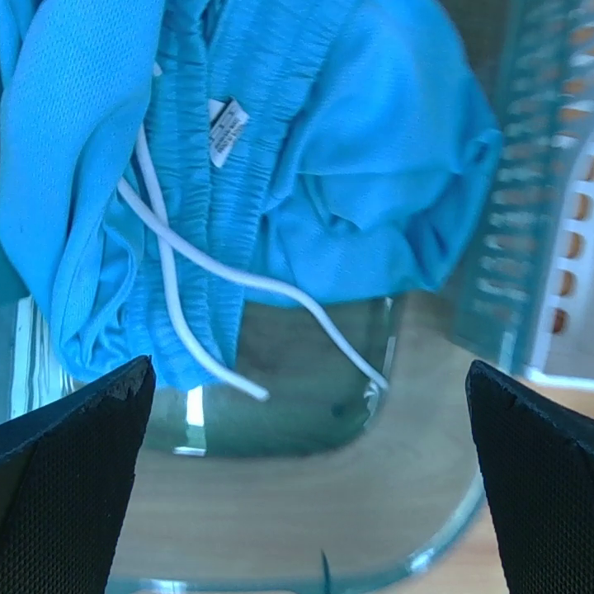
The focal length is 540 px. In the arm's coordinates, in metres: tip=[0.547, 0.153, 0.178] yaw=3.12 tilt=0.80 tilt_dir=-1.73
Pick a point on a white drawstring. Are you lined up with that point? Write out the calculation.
White drawstring: at (156, 219)
Where the gripper would land if it went straight down: (272, 310)
Error right in the picture ~ -0.058 m
Error up in the picture ~ 0.048 m
Picture right, in the arm's axes = (cos(yaw), sin(yaw)) = (cos(3.12), sin(3.12)) = (-1.000, 0.022)
Picture up, in the arm's axes = (-sin(yaw), cos(yaw)) = (-0.022, -1.000)
Move = error right * picture right + error up * picture up = -0.058 * (-1.000, 0.022) + 0.048 * (-0.022, -1.000) = (0.057, -0.049) m
Goal = tip + move = (0.547, 0.153) + (0.057, -0.049) = (0.604, 0.104) m
Distance to move = sqrt(0.057**2 + (-0.049)**2) = 0.075 m
Lined up (within 0.02 m)? 0.075 >= 0.02, so no
